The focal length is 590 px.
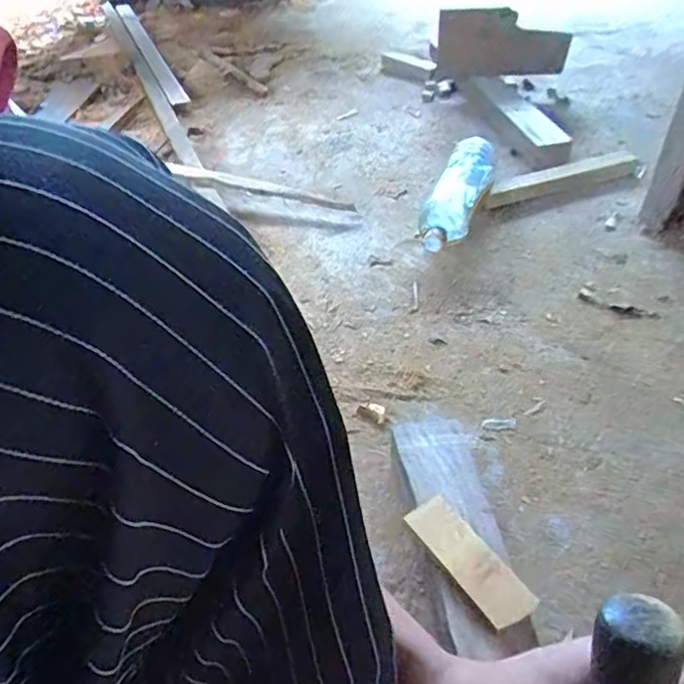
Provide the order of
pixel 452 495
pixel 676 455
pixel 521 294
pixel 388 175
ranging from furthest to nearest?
pixel 388 175 → pixel 521 294 → pixel 676 455 → pixel 452 495

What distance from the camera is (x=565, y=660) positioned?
260 mm

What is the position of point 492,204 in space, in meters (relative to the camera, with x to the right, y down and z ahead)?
(0.257, -0.235, 1.013)

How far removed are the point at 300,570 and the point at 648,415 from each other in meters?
0.58

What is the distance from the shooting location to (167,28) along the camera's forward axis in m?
1.99

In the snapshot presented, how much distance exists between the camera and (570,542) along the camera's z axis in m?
0.56

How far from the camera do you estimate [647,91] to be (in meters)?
1.37

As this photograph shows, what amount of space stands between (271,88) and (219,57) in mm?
243

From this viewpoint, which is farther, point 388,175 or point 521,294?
point 388,175

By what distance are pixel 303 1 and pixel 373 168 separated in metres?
1.38

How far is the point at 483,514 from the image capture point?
1.720 feet

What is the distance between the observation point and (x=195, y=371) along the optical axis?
0.574 feet

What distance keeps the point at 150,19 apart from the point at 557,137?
161.8 cm

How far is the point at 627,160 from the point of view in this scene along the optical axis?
1084 millimetres

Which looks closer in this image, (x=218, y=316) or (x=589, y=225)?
(x=218, y=316)

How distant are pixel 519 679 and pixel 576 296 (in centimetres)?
66.2

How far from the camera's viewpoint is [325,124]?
4.229ft

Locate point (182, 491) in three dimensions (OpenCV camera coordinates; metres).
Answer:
(-0.054, 0.050, 0.199)

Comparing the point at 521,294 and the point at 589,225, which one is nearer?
the point at 521,294

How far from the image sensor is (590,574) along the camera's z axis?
53.3 centimetres

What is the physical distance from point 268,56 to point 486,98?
2.152 feet

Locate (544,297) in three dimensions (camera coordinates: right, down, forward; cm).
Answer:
(28.5, -6.3, 83.2)

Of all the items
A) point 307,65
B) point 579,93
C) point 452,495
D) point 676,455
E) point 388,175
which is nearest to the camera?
point 452,495
